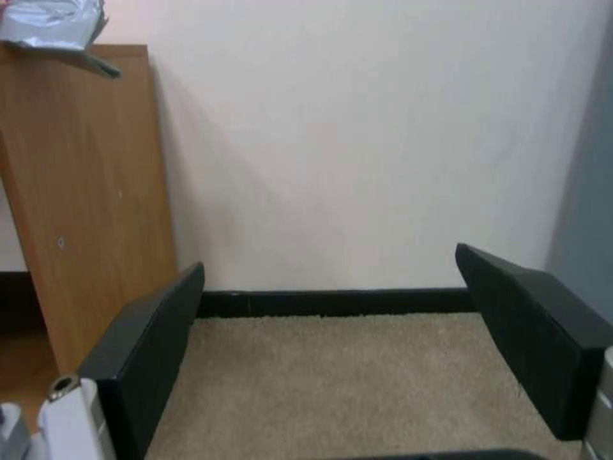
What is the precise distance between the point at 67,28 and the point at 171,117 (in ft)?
0.991

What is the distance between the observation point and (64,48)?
28.0cm

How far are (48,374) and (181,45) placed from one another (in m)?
0.467

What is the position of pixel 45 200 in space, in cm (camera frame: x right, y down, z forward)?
(-27.5, -2.4, 32.4)

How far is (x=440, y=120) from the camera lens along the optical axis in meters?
0.603

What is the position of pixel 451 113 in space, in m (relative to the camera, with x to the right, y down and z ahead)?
(0.279, -0.171, 0.599)

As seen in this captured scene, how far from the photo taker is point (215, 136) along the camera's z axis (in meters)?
0.601

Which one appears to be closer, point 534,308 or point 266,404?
point 534,308

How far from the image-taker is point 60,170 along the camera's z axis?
1.128 ft

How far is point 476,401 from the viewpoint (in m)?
0.567

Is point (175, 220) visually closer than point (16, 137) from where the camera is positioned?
No

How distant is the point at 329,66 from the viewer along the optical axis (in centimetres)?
56.7

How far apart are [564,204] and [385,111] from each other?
16.60 inches

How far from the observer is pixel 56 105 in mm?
338

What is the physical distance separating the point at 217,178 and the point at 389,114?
0.353 metres

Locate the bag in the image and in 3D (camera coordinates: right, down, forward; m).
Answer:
(54, 23), at (-0.236, -0.146, 0.288)

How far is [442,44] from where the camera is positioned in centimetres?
56.0

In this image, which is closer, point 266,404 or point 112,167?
point 112,167
